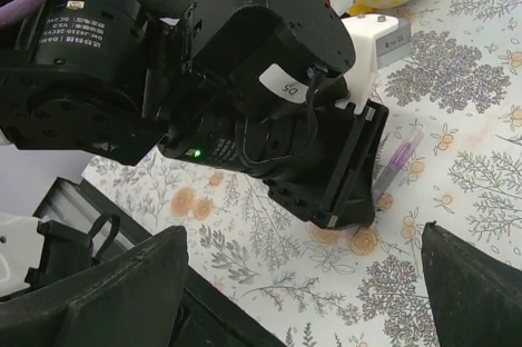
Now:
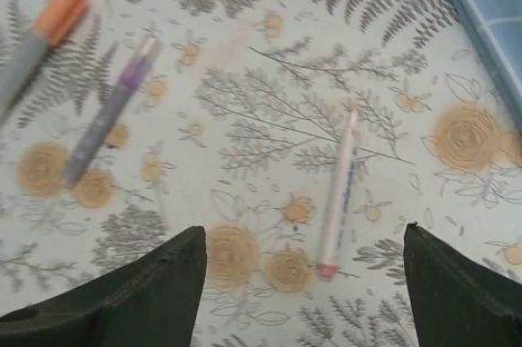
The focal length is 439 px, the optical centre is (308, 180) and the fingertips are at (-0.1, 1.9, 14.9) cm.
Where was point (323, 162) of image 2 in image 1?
out of view
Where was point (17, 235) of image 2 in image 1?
[305, 270]
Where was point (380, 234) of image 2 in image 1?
out of view
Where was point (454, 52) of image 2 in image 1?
out of view
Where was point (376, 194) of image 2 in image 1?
out of view
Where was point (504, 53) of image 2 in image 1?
out of view
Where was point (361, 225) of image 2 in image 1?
out of view
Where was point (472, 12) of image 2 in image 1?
out of view
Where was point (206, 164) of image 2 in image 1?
[455, 227]
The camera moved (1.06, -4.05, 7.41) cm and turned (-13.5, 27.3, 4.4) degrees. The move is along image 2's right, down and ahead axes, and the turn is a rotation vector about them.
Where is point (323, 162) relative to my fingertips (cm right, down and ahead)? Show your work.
Same point in image 1: out of view, so can't triangulate
Estimated depth ≈ 28.5 cm
Right of the camera = (x - centre x) × depth / focal length = (323 - 308) × 28.5 / 439 = 1.0 cm
Down from the camera = (y - centre y) × depth / focal length = (162 - 180) × 28.5 / 439 = -1.2 cm
From the fingertips = (right, down, depth) - fingertips = (1.0, -1.2, 28.5) - (-0.1, 1.9, 14.9) = (1.1, -3.1, 13.6) cm
Would the fingertips close on that exact spot? no
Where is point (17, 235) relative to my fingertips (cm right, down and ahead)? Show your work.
Same point in image 1: (305, 270)
Lens distortion: too large to triangulate
Estimated depth ≈ 29.9 cm
Right of the camera ≈ -20.1 cm
Down from the camera ≈ 3.8 cm
From the fingertips = (right, down, depth) - fingertips = (-20.1, 3.8, 29.9) - (-0.1, 1.9, 14.9) = (-20.0, 1.9, 15.0) cm
Would the fingertips close on that exact spot? no
